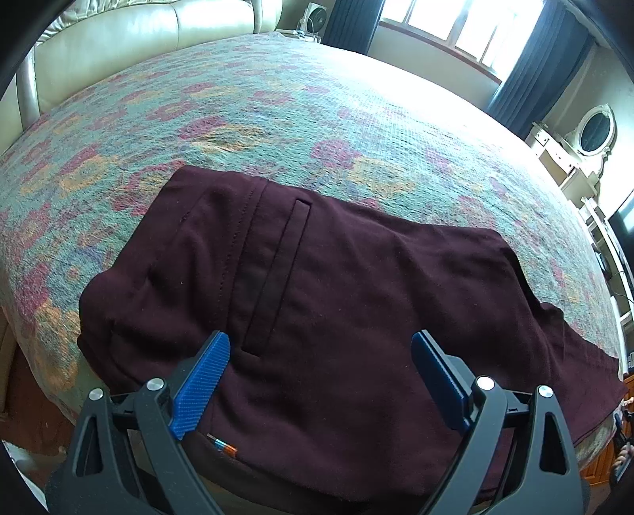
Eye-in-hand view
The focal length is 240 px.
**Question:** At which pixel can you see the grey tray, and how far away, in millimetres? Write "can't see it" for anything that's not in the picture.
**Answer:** can't see it

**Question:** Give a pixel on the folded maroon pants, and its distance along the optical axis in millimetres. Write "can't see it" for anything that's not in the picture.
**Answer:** (317, 300), 130 mm

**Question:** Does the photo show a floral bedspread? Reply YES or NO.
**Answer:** YES

